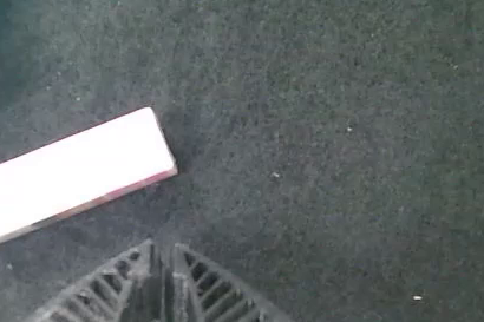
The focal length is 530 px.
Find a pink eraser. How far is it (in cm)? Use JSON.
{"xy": [44, 198], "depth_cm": 14.4}
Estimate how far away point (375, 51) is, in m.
0.151
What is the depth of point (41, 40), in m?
0.156
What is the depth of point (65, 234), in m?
0.152
